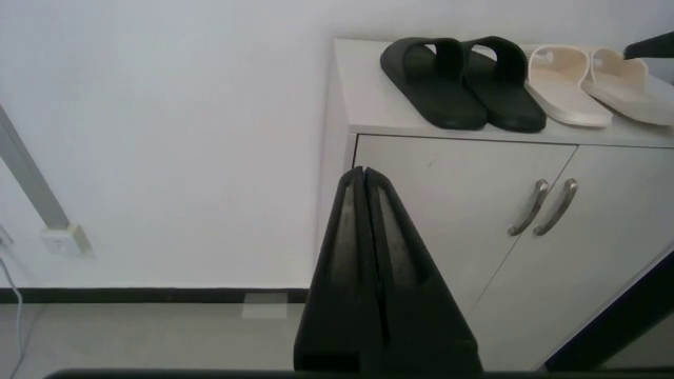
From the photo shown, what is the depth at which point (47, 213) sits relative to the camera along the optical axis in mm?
666

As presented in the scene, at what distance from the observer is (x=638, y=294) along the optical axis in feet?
2.056

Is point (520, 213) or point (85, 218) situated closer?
point (520, 213)

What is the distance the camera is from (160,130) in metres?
0.587

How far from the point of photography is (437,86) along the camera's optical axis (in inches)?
13.97

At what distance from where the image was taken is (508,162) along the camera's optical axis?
0.349 m

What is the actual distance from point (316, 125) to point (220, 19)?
21.7cm

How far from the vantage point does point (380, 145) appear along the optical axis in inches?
12.50

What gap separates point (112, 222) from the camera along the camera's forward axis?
708mm

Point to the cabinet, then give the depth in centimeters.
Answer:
(442,180), 35.5 centimeters

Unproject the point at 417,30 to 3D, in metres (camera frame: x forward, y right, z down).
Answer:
(0.523, 0.127, -0.251)

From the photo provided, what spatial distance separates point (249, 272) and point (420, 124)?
2.160ft

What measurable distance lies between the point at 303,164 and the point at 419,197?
325 mm

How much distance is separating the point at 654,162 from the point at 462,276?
0.254 meters

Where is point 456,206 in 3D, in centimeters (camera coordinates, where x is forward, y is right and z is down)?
(38.4, 13.7, 1.5)

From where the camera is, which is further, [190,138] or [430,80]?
[190,138]

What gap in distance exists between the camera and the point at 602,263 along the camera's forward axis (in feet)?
1.594
